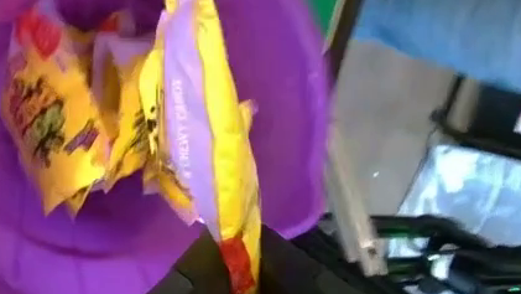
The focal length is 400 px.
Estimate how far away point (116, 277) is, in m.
0.196
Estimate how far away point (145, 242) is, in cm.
22.1
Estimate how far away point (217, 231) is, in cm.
8.2
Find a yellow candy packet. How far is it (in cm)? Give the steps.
Pixel: (46, 102)
Edge pixels: (18, 18), (77, 192)
Apparent span = √((77 - 18)² + (192 - 18)²) = 184 px
True span ≈ 8.3 cm
Depth = focal length × true span / apparent span = 400 × 8.3 / 184 = 18.0 cm
